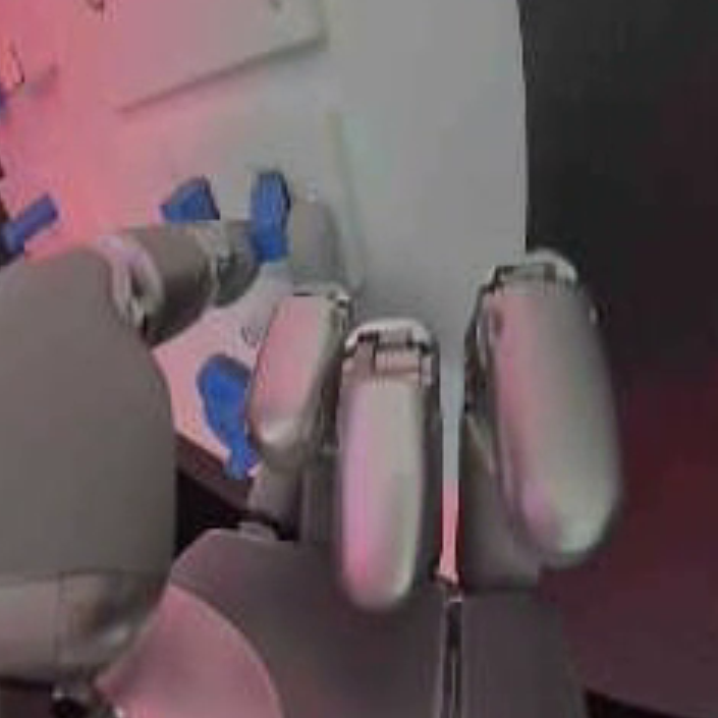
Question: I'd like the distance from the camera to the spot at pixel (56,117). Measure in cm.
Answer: 16.7 cm

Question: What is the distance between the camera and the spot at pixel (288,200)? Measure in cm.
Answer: 13.1 cm

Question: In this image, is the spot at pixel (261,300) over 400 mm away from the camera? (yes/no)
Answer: No

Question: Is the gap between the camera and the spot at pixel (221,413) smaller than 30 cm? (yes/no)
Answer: Yes

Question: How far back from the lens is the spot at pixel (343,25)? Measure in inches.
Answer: 3.9 in

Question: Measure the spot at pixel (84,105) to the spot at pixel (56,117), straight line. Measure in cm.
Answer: 3.6 cm

